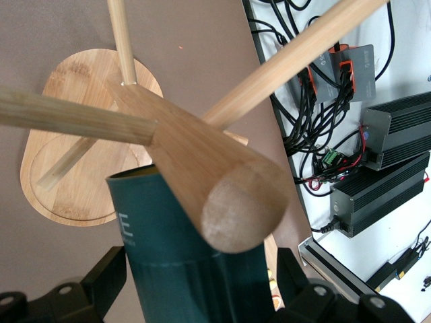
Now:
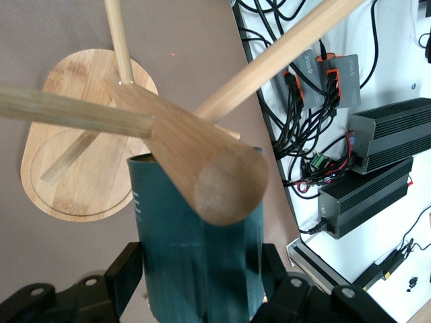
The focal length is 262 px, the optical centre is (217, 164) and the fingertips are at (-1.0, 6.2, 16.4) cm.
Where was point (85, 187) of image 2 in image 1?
[87, 191]
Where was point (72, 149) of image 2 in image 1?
[71, 153]
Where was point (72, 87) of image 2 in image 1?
[74, 88]
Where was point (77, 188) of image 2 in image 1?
[78, 192]
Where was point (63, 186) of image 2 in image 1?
[64, 189]
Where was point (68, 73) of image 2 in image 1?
[70, 73]
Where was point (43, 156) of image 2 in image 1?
[43, 158]
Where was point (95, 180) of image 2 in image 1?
[96, 184]
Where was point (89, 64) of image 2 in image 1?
[91, 65]
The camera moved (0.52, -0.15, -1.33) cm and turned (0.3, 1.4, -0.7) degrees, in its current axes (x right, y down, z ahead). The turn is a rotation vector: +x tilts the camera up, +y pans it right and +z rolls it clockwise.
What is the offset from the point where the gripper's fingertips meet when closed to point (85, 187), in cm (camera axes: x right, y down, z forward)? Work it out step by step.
Match in image 1: (87, 191)
Lens distortion: small
With the camera's turn undone = (87, 191) rotated by (-0.3, -1.4, 0.7) degrees = (79, 191)
Disparity in x = 79 - 85 = -6 px, too small to triangulate
Estimated depth ≈ 33.1 cm
Right of the camera = (x - centre x) * depth / focal length = (85 - 217) * 33.1 / 262 = -16.7 cm
Down from the camera = (y - centre y) * depth / focal length = (187 - 164) * 33.1 / 262 = 2.9 cm
From the fingertips = (right, down, depth) - fingertips = (-16.7, 2.9, 33.1) - (-1.0, 6.2, 16.4) = (-15.7, -3.3, 16.7) cm
Would closing now pinch that exact spot? no
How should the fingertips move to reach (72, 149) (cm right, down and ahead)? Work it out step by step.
Match in image 1: (71, 153)
Lens distortion: small
With the camera's turn undone = (71, 153) rotated by (-0.3, -1.4, 0.7) degrees = (63, 152)
Disparity in x = 63 - 72 = -9 px, too small to triangulate
Estimated depth ≈ 27.8 cm
Right of the camera ≈ -15.6 cm
Down from the camera ≈ -1.7 cm
From the fingertips = (right, down, depth) - fingertips = (-15.6, -1.7, 27.8) - (-1.0, 6.2, 16.4) = (-14.6, -7.9, 11.4) cm
Would closing now pinch that exact spot? no
